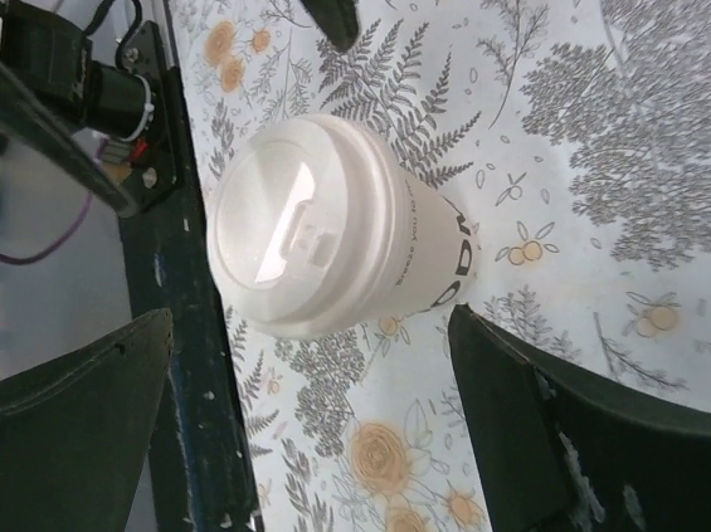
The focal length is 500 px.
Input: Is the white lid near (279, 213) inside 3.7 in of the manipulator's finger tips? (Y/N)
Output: Y.
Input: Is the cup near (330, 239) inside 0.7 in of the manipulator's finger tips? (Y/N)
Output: N.
